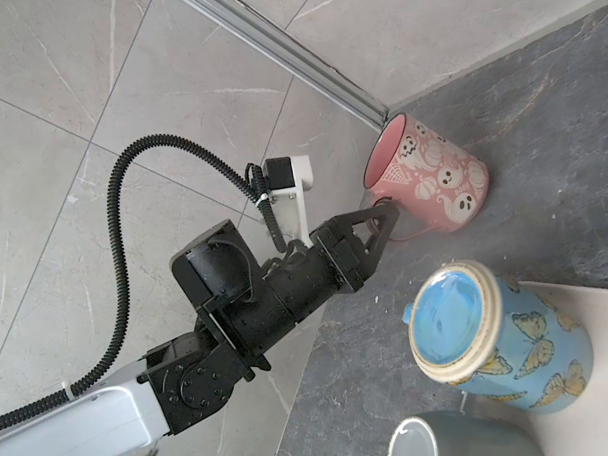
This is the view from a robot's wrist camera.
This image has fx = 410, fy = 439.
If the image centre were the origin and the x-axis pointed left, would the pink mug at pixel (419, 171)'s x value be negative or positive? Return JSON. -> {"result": "negative"}
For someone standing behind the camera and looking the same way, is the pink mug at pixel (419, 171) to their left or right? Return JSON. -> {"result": "right"}
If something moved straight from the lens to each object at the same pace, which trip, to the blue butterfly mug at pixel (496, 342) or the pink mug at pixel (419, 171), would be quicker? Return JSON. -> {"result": "the blue butterfly mug"}
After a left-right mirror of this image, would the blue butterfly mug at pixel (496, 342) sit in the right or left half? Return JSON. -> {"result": "left"}
